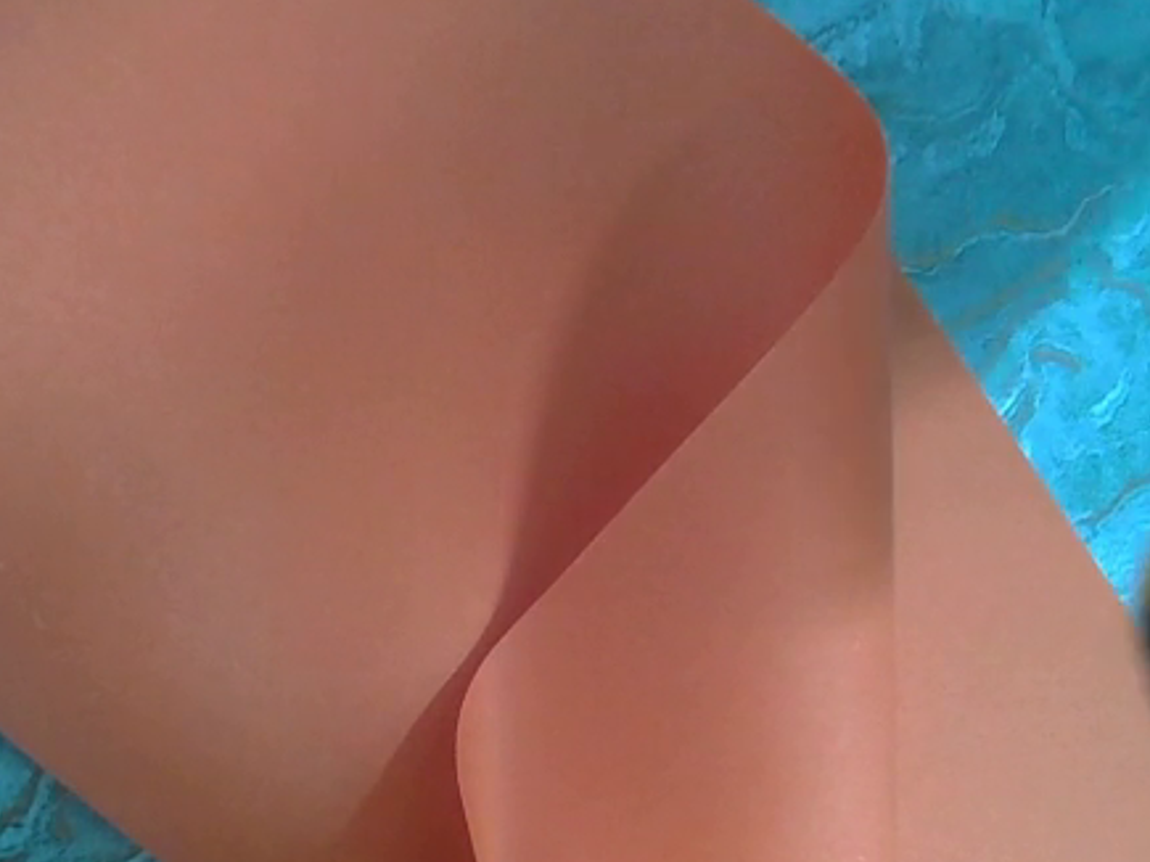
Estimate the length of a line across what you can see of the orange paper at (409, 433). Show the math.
Real size ≈ 9.8 cm
Endpoints: (101, 811), (757, 9)
Size in the image = √((757 - 101)² + (811 - 9)²) = 1036 px
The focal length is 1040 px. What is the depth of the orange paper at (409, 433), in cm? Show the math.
Distance = focal length × real size / size in the image = 1040 × 9.8 / 1036 = 9.8 cm
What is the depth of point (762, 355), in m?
0.105
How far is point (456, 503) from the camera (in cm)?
9.3
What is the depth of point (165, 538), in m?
0.084
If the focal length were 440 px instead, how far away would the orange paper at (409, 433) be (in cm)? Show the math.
Distance = focal length × real size / size in the image = 440 × 9.8 / 1036 = 4.2 cm
